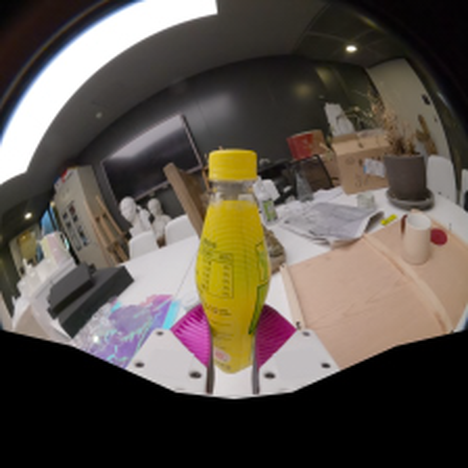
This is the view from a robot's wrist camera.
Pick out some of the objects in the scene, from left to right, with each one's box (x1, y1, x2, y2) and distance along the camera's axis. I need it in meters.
- iridescent plastic bag: [73, 295, 178, 368]; 0.399 m
- black television: [102, 115, 203, 205]; 2.255 m
- white plaster bust: [119, 196, 153, 236]; 2.283 m
- white chair: [130, 232, 159, 259]; 1.706 m
- white plaster bust: [146, 198, 171, 240]; 2.364 m
- white chair: [165, 215, 196, 244]; 1.542 m
- newspaper: [280, 203, 382, 249]; 0.591 m
- red box: [286, 132, 315, 161]; 1.850 m
- cardboard box: [332, 130, 391, 194]; 0.700 m

